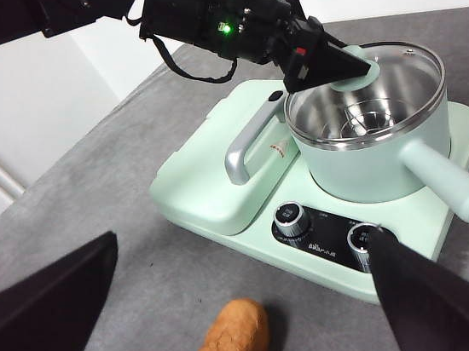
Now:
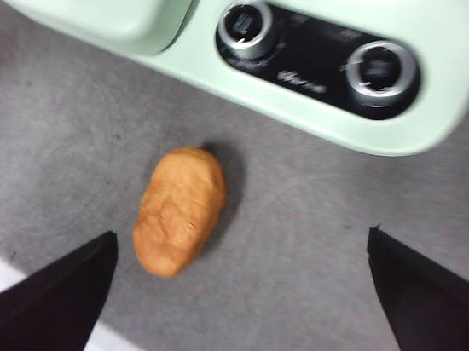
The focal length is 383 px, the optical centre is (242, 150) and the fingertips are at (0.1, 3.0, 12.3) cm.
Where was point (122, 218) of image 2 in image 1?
out of view
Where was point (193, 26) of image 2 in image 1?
[260, 220]
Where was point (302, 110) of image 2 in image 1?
[322, 267]
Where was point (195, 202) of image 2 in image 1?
[244, 333]
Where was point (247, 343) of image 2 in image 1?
out of view
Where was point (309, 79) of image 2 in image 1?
[326, 248]
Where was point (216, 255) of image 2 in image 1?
out of view
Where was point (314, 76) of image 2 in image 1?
[329, 246]
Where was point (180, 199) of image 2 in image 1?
[234, 330]
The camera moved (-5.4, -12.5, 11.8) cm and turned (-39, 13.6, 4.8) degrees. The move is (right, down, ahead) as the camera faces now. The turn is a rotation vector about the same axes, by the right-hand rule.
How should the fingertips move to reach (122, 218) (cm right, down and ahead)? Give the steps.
Match in image 1: out of view, so can't triangulate
Estimated depth ≈ 32.4 cm
Right of the camera = (x - centre x) × depth / focal length = (122 - 242) × 32.4 / 383 = -10.2 cm
Down from the camera = (y - centre y) × depth / focal length = (218 - 150) × 32.4 / 383 = 5.8 cm
From the fingertips = (right, down, depth) - fingertips = (-10.2, 5.8, 32.4) - (0.1, 3.0, 12.3) = (-10.3, 2.8, 20.1) cm
Between the fingers? no
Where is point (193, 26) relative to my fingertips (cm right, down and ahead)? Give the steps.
Match in image 1: (260, 220)
Lens distortion: small
Corrected for the turn = (260, 220) rotated by (39, -13.6, -4.8) degrees = (155, -59)
Shift in y = -59 - 26 = -85 px
Pixels from centre = -59 - 150 = -209 px
Depth = (focal length × move down - pixels from centre × move ahead) / shift = (383 × (-12.5) - (-209) × 11.8) / (-85) = (-4787.5 - (-2466.2)) / (-85) = -2321.3 / (-85) = 27.3 cm
Right of the camera = (x - centre x) × depth / focal length = (193 - 242) × 27.3 / 383 = -3.5 cm
Down from the camera = (y - centre y) × depth / focal length = (26 - 150) × 27.3 / 383 = -8.8 cm
From the fingertips = (right, down, depth) - fingertips = (-3.5, -8.8, 27.3) - (0.1, 3.0, 12.3) = (-3.6, -11.8, 15.0) cm
Between the fingers? no
